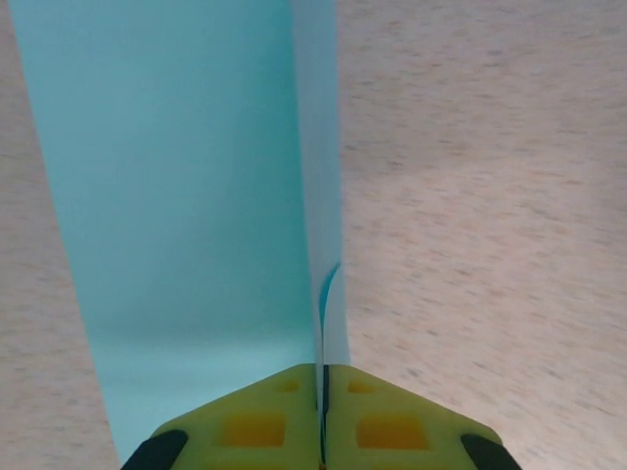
Out of the point at (380, 424) and the point at (475, 347), which is closer in?
the point at (380, 424)
How far is the point at (460, 160) from where the picture was taken, in mm?
roughly 259 mm
I need to know: is the point at (264, 245) over 120 mm from the camera?
yes
distance camera the point at (503, 378)
[mm]
roughly 243 mm
What's the distance to the point at (593, 224) from the camera position, in mm?
roughly 247 mm
Tell me how far it is between the point at (503, 378) and the point at (380, 424). [mm]
roughly 208 mm
